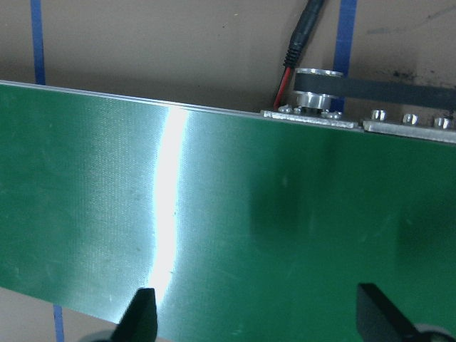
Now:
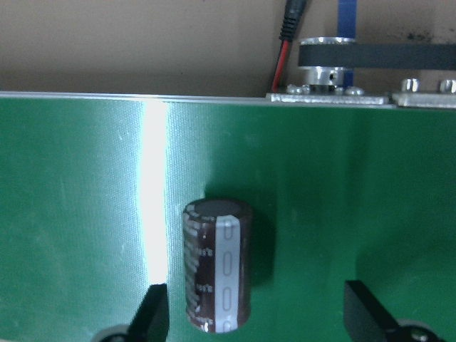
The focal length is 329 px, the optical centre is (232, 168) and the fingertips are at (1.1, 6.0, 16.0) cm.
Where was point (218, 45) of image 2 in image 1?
[231, 65]
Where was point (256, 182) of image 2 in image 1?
[248, 181]
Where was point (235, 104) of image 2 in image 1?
[234, 116]
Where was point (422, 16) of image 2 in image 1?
[408, 57]
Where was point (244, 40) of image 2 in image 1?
[254, 64]
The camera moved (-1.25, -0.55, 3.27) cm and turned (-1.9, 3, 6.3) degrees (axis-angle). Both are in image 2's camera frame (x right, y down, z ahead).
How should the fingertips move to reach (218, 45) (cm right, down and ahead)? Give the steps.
In image 1: (231, 65)
Lens distortion: small
Without the rotation = (231, 65) rotated by (1.9, -3, -6.3) degrees = (202, 54)
Parallax in x = 202 - 218 = -16 px
Pixels from centre = 202 - 232 = -30 px
Depth = (focal length · move right - pixels from centre · move ahead) / parallax = (329 · (-1.25) - (-30) · 3.27) / (-16) = (-411.25 - (-98.1)) / (-16) = -313.15 / (-16) = 19.6 cm
Right of the camera = (x - centre x) · depth / focal length = (218 - 232) · 19.6 / 329 = -0.8 cm
Down from the camera = (y - centre y) · depth / focal length = (45 - 168) · 19.6 / 329 = -7.3 cm
Offset = (right, down, depth) - fingertips = (-0.8, -7.3, 19.6) - (1.1, 6.0, 16.0) = (-1.9, -13.3, 3.6) cm
If I closed now, would that point be between the fingertips? no
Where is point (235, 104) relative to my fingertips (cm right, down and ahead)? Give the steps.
In image 1: (234, 116)
Lens distortion: small
Without the rotation = (234, 116) rotated by (1.9, -3, -6.3) degrees = (210, 106)
Parallax in x = 210 - 235 = -25 px
Pixels from centre = 210 - 232 = -22 px
Depth = (focal length · move right - pixels from centre · move ahead) / parallax = (329 · (-1.25) - (-22) · 3.27) / (-25) = (-411.25 - (-71.94)) / (-25) = -339.31 / (-25) = 13.6 cm
Right of the camera = (x - centre x) · depth / focal length = (235 - 232) · 13.6 / 329 = 0.1 cm
Down from the camera = (y - centre y) · depth / focal length = (104 - 168) · 13.6 / 329 = -2.6 cm
Offset = (right, down, depth) - fingertips = (0.1, -2.6, 13.6) - (1.1, 6.0, 16.0) = (-1.0, -8.6, -2.4) cm
If I closed now, would that point be between the fingertips? no
